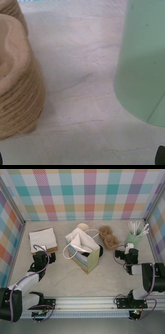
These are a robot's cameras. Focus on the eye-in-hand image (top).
the mint pot at (161, 60) side-to-side offset: right: 5.6 centimeters
gripper-frame vertical shift to the mint pot at (161, 60): up: 4.8 centimeters
tool tip to the mint pot at (161, 60) along axis: 3.7 centimeters
